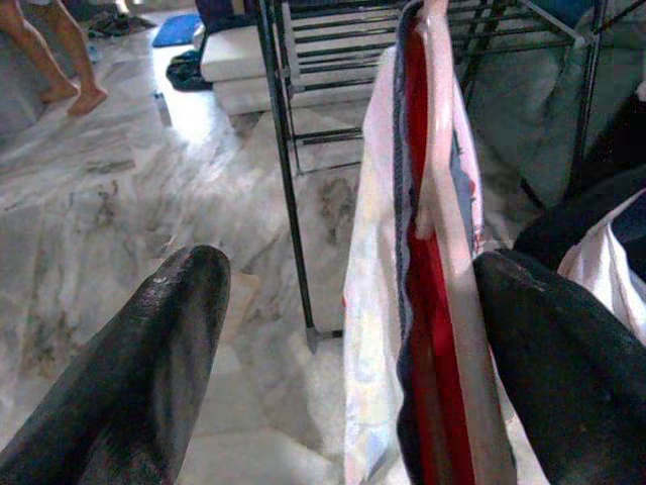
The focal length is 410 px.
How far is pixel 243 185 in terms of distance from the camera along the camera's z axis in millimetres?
1186

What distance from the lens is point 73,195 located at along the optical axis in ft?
4.007

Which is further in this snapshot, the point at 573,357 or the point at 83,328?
the point at 83,328

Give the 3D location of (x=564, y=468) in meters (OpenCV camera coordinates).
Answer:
(0.040, 0.038, 0.068)

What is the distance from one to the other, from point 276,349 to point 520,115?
30.43 inches

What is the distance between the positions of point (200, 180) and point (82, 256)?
37.6 cm

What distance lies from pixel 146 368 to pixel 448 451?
6.7cm

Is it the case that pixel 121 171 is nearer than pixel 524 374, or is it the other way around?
pixel 524 374

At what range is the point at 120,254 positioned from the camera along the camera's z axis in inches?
41.27

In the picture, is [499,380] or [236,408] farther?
[236,408]

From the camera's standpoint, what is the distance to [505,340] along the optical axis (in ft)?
0.270

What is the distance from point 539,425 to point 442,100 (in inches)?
2.90

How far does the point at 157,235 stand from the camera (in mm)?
1077

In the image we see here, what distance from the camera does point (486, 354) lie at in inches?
3.26

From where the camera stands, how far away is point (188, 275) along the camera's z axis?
81 millimetres

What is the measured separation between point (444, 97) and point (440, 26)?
2.1cm

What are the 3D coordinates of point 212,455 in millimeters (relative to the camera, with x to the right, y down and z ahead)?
(-204, 386, 724)

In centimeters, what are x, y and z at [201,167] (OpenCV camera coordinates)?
(-38.7, -22.3, 126.0)

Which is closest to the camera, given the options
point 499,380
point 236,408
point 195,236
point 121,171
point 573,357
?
point 573,357

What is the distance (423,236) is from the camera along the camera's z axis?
10.4cm

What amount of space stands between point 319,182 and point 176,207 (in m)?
0.410

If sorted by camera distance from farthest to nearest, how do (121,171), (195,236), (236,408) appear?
(121,171)
(195,236)
(236,408)

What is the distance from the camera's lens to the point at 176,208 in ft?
3.750
